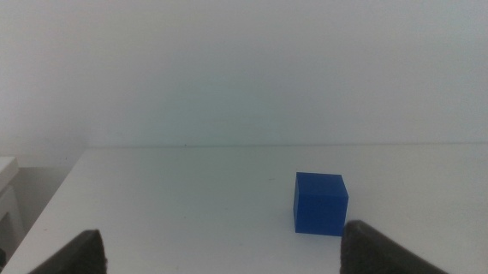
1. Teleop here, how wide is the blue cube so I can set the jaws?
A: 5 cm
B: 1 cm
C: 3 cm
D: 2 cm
A
